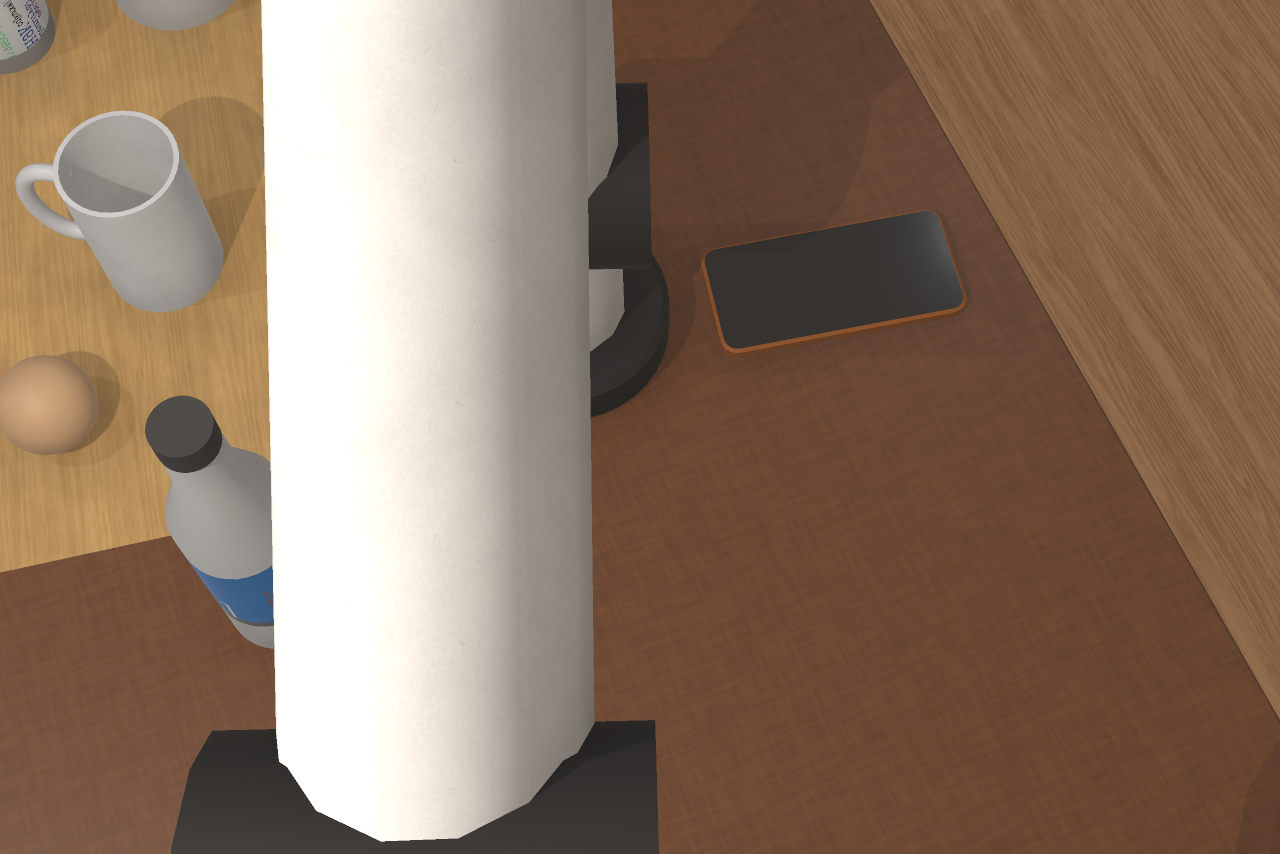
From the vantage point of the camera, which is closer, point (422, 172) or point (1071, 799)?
point (422, 172)

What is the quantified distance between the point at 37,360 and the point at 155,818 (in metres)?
0.26

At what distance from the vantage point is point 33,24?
3.652 ft

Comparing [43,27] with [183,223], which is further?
[43,27]

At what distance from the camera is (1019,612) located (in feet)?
3.20

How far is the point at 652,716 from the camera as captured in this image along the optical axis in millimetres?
954

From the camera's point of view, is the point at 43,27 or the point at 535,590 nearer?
the point at 535,590

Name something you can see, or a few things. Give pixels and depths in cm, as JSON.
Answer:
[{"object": "bottle", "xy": [218, 511], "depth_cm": 82.1}, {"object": "phone", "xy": [832, 282], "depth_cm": 105.4}]

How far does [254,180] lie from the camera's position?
1.10 metres

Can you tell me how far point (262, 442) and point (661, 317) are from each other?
243mm

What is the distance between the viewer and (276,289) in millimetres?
380

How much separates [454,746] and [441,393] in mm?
74

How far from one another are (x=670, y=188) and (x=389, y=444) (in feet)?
2.45

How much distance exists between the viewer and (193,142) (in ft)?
3.64

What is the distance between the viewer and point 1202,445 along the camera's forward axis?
200.6 centimetres

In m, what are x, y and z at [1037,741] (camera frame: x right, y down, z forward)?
(0.213, 0.169, 0.946)

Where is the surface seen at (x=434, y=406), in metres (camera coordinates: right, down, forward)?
(-0.043, -0.004, 0.365)

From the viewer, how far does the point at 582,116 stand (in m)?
0.39
